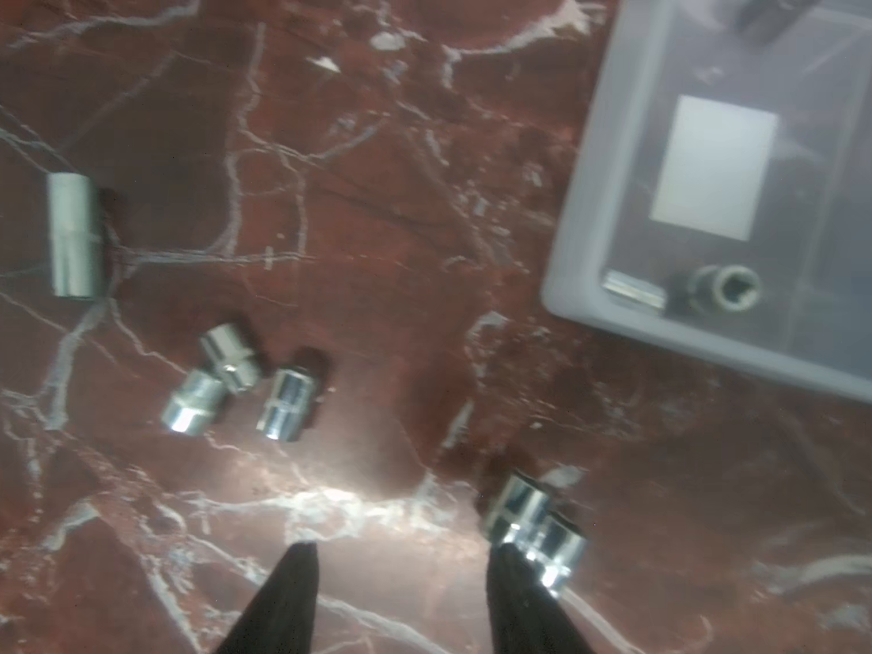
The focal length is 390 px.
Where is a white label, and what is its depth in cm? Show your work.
Location: (721, 135)
Opposite edges: (665, 154), (763, 179)
Size in the image = sqrt((763 - 665)**2 + (179 - 154)**2) = 101 px
Physical size ~ 3.6 cm
Distance = focal length * physical size / size in the image = 390 * 3.6 / 101 = 13.9 cm
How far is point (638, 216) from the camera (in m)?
0.150
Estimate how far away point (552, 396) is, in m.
0.155
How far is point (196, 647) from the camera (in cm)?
16.9
